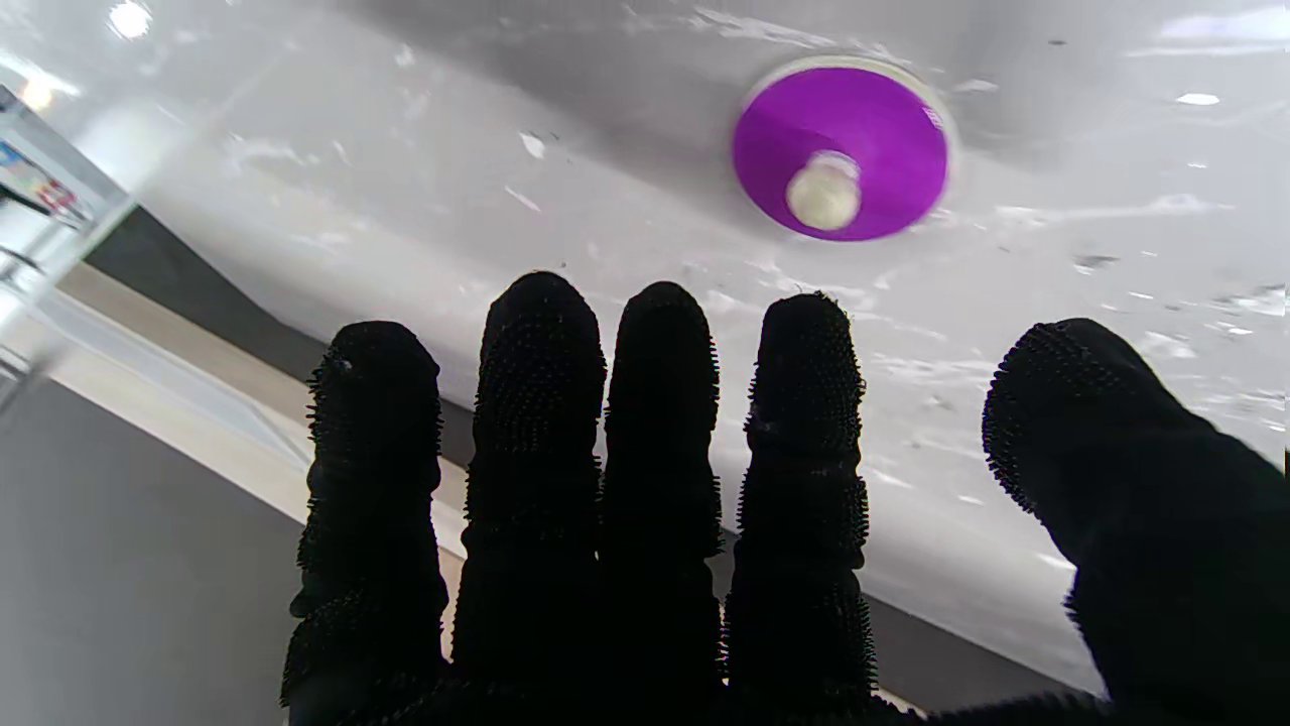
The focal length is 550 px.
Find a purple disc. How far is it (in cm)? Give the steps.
Location: (830, 109)
Opposite edges: (731, 149), (947, 158)
Apparent span = sqrt((947 - 731)^2 + (158 - 149)^2) = 216 px
True span ≈ 4.1 cm
Distance = focal length * true span / apparent span = 550 * 4.1 / 216 = 10.4 cm
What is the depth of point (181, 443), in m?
0.471
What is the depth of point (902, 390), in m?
0.174
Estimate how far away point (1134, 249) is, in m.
0.101
